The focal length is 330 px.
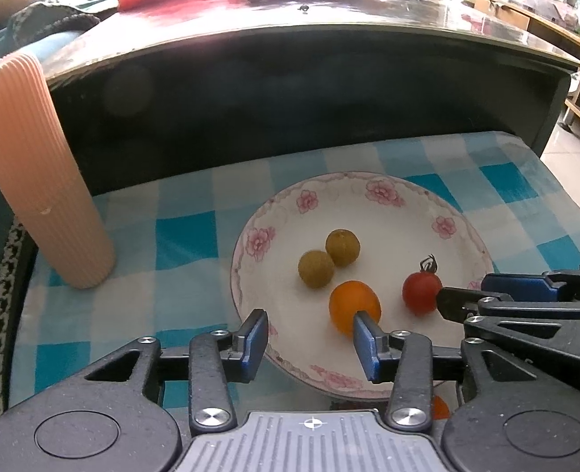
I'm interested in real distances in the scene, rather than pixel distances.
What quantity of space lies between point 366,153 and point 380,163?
18 mm

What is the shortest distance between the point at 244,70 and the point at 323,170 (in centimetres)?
12.4

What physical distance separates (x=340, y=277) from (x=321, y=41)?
0.624 ft

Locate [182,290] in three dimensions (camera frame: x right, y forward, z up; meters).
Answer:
(-0.083, 0.245, -0.041)

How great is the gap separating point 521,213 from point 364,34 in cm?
23.0

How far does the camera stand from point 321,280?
0.227 m

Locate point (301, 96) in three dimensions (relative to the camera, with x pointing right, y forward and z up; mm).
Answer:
(9, 284, 126)

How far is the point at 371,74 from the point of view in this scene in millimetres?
275

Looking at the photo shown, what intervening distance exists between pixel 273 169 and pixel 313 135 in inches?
2.07

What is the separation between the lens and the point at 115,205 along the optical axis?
1.009ft

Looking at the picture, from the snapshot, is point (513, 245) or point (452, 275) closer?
point (452, 275)

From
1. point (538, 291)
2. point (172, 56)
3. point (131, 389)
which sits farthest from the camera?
point (172, 56)

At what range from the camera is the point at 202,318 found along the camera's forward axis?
0.230 meters

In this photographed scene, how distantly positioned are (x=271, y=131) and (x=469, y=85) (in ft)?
0.721

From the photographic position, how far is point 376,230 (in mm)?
263

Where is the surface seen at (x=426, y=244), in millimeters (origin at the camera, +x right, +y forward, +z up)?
(108, 250, -7)

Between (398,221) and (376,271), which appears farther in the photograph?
(398,221)

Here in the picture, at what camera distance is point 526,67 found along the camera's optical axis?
10.79 inches

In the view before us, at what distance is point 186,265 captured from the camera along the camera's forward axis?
0.856ft

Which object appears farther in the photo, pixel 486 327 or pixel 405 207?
pixel 405 207

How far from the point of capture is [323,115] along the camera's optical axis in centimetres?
30.5

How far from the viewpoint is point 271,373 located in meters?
0.204

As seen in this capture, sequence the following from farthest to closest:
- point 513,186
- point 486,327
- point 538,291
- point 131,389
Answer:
point 513,186, point 538,291, point 486,327, point 131,389
